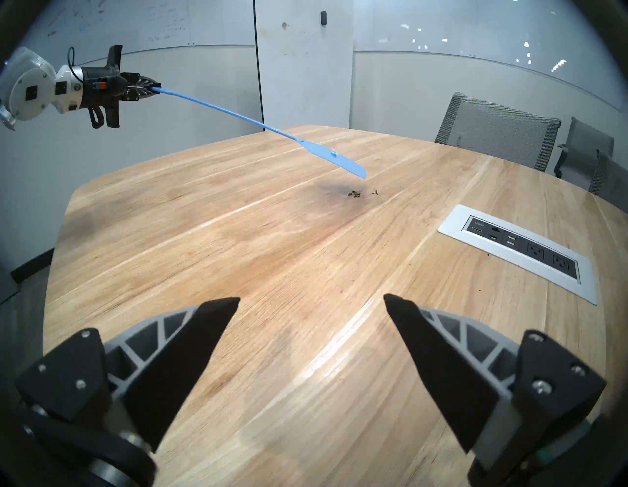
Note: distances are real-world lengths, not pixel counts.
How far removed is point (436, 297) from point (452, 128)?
0.974 meters

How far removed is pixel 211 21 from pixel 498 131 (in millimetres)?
2106

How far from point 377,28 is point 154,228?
2.956m

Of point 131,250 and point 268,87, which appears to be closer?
point 131,250

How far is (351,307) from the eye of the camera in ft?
0.766

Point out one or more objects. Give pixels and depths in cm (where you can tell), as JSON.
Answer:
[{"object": "blue fly swatter", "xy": [334, 160]}, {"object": "tiny dark bug", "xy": [356, 193], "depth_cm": 44.4}, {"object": "silver power-outlet panel", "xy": [520, 252], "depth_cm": 29.9}]

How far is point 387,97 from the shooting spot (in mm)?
2442

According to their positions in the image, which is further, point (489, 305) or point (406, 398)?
point (489, 305)

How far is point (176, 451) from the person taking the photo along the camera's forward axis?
12.9 cm

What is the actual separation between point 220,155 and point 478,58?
238.7 centimetres

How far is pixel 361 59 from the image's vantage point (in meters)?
2.420

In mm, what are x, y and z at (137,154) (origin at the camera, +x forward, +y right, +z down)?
(1660, -1329, -646)

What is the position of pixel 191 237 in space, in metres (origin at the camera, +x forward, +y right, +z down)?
(0.334, -0.172, -0.002)

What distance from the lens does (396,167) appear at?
57.1 centimetres

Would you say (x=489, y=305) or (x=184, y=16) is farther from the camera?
(x=184, y=16)

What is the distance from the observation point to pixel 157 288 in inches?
10.00

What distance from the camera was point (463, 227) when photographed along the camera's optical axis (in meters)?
0.351

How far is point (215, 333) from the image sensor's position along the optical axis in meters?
0.094
